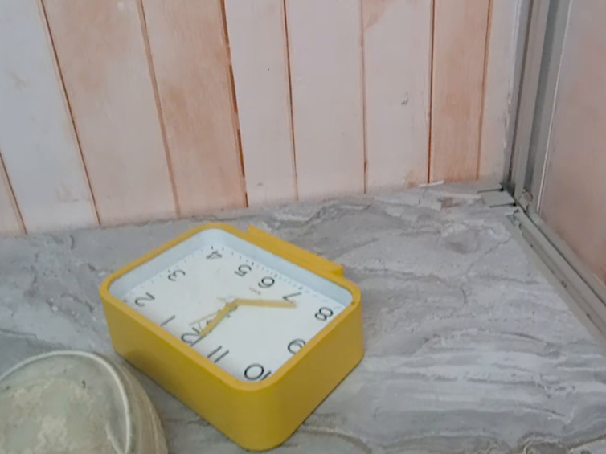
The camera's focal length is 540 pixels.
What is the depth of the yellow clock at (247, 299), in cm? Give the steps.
Real size ≈ 11.4 cm
Endpoints: (174, 395), (291, 244)
Apparent size = √((291 − 174)² + (395 − 244)²) = 191 px
Depth = focal length × real size ÷ apparent size = 540 × 11.4 ÷ 191 = 32.2 cm
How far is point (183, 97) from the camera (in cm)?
47.1
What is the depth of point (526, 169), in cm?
53.0
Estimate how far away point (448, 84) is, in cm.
50.4
